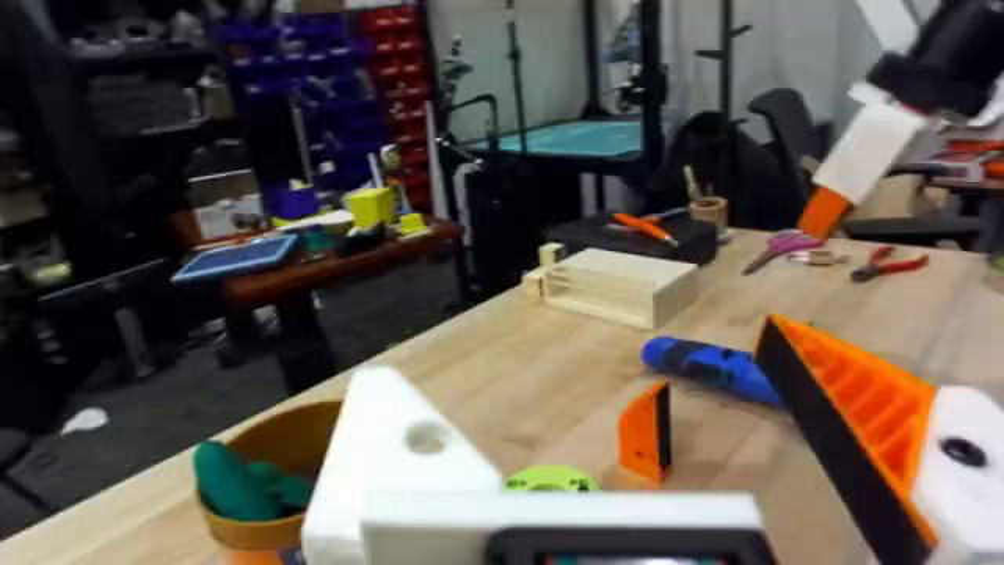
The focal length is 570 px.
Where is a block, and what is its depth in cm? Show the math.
Pixel: (647, 432)
Endpoints: (617, 432), (670, 432)
Size in pixels = 670 - 617 = 53 px
Actual size ≈ 4.3 cm
Distance from the camera = focal length · actual size / size in pixels = 570 · 4.3 / 53 = 46.2 cm
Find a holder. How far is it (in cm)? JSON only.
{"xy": [298, 441], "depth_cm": 46.6}
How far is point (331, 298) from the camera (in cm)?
365.9
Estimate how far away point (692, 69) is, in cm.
250.6
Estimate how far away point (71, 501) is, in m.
2.058
